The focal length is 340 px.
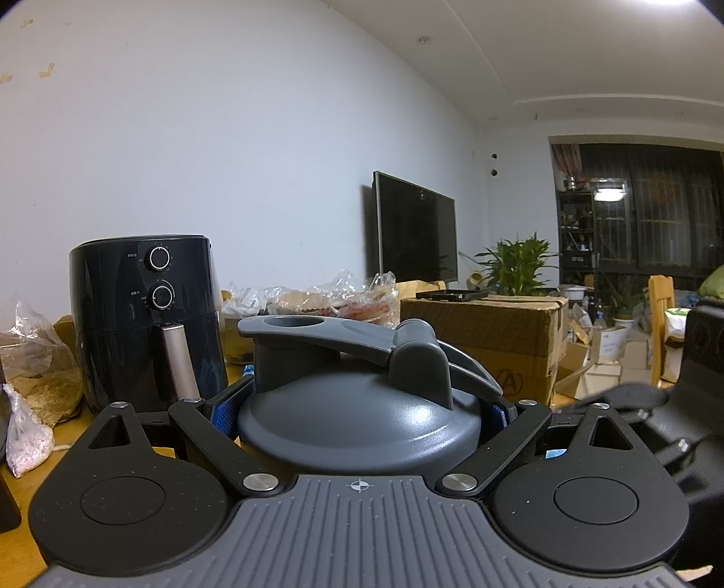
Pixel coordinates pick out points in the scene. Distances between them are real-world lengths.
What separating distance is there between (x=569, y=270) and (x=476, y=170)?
1.391 m

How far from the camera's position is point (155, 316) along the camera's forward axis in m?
0.429

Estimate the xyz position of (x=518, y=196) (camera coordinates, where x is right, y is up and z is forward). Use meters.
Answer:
(1.590, 1.089, 2.997)

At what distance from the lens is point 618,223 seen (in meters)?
2.662

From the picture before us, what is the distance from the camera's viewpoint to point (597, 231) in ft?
9.200

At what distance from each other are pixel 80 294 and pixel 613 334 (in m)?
2.166

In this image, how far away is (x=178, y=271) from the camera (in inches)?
18.52

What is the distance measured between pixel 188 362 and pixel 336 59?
161.3 centimetres

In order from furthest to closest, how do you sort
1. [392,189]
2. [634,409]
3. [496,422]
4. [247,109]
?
1. [392,189]
2. [247,109]
3. [634,409]
4. [496,422]

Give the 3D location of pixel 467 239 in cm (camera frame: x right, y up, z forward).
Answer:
(90.3, 54.7, 270.6)

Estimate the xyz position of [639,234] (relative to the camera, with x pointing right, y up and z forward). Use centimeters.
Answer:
(289.9, 72.7, 254.4)

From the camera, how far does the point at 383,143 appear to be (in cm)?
169.2

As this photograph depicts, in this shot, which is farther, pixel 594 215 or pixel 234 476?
pixel 594 215

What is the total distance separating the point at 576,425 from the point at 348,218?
1.488 m

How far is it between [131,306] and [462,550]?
50.2cm

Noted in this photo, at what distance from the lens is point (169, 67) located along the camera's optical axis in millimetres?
745

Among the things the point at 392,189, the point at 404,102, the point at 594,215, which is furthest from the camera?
the point at 594,215

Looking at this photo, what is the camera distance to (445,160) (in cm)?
236.3

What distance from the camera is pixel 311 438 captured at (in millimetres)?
87

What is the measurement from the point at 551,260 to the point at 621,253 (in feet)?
2.816

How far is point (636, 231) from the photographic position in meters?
2.558

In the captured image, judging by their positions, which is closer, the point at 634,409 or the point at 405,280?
the point at 634,409

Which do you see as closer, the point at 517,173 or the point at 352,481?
the point at 352,481
